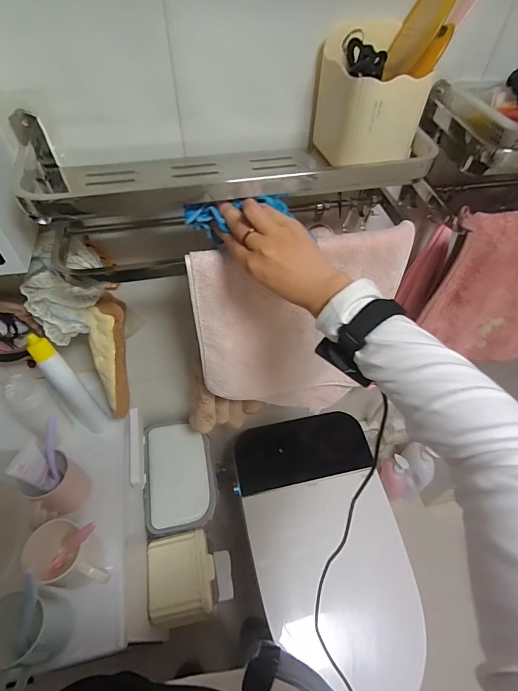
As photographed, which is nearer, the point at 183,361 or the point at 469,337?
the point at 469,337

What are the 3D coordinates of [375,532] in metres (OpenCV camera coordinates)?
(0.293, 0.472, 0.929)

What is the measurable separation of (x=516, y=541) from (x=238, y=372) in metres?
0.442

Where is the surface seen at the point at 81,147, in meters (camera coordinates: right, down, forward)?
(-0.217, -0.242, 0.449)

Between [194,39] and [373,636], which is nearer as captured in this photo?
[194,39]

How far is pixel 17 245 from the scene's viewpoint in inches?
16.80

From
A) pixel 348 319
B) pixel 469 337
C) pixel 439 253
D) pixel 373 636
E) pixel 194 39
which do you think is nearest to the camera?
pixel 348 319

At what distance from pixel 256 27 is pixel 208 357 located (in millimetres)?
414

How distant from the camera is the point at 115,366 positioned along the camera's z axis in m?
0.587

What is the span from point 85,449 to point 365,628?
28.82 inches

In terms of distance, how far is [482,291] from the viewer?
579 millimetres

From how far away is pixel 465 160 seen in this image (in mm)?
455

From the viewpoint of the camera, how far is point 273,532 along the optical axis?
0.919m

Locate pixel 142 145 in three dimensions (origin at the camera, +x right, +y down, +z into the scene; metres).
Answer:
(-0.147, -0.252, 0.463)

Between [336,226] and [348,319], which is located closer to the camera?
[348,319]

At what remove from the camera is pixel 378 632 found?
0.822 meters

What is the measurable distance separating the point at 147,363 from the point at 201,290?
0.472 meters

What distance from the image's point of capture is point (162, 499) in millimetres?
870

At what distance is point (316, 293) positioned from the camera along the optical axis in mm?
371

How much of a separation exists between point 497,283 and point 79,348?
742mm

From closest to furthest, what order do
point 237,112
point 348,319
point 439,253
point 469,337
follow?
point 348,319 → point 237,112 → point 439,253 → point 469,337

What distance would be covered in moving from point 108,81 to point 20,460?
50.2 centimetres

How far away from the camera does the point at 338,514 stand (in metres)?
0.950
